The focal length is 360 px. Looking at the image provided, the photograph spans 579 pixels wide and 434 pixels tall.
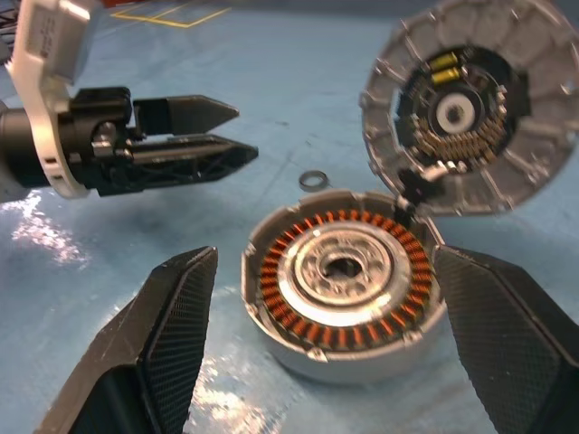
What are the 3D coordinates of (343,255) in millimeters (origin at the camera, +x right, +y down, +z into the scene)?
(27, 17, 166)

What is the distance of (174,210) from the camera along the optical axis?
271 mm

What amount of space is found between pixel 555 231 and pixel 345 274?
0.425 feet

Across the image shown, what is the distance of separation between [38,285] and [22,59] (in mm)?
150

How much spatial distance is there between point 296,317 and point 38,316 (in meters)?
0.18

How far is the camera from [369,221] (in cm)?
17.4

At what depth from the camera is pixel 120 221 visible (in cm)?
27.1

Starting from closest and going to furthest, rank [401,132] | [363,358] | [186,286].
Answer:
1. [186,286]
2. [363,358]
3. [401,132]

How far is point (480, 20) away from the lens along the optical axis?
125mm

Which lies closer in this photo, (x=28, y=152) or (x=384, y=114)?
(x=384, y=114)

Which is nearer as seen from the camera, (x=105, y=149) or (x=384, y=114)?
(x=384, y=114)

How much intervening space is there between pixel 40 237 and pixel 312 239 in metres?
0.23

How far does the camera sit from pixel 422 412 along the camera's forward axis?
151 millimetres

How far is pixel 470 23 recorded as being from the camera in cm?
12.8

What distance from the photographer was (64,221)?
0.28m

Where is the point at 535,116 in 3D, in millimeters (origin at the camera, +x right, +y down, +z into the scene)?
(89, -37, 127)

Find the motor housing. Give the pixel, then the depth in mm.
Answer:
[343,281], 156 mm

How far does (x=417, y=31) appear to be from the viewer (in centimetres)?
13.8
